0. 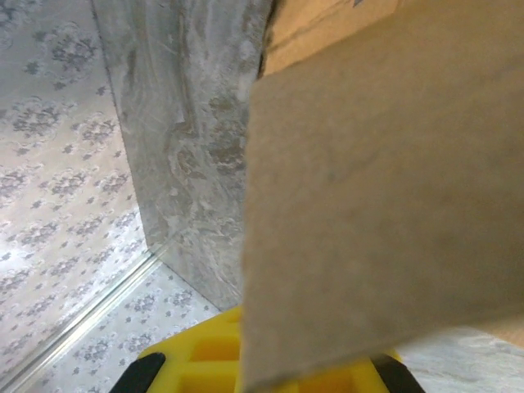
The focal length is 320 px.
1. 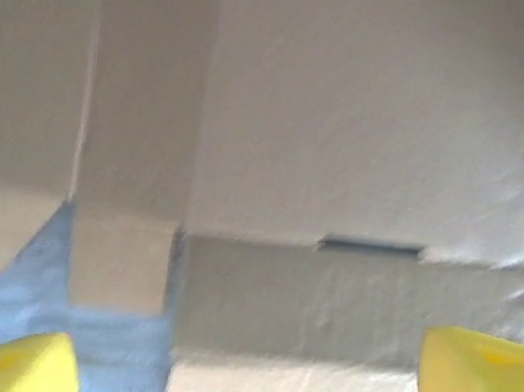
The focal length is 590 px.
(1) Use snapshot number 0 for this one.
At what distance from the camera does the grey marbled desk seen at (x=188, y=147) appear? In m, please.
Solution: 0.39 metres.
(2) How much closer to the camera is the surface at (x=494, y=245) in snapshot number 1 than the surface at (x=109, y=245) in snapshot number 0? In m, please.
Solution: 0.39 metres.
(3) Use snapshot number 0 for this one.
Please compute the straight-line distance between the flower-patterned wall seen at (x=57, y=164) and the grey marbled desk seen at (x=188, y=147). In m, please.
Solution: 0.18 metres.
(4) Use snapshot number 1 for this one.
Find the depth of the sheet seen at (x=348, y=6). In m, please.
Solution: 0.21 metres.
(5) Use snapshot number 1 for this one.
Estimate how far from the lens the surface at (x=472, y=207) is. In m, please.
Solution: 0.23 metres.
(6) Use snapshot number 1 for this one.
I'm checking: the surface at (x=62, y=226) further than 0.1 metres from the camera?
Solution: Yep.
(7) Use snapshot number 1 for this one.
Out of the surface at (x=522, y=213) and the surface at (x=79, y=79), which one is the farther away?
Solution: The surface at (x=522, y=213).
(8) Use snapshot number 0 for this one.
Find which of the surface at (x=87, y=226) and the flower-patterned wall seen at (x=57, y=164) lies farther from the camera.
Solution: The surface at (x=87, y=226).
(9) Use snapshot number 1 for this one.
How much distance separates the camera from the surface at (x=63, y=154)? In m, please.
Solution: 0.21 metres.
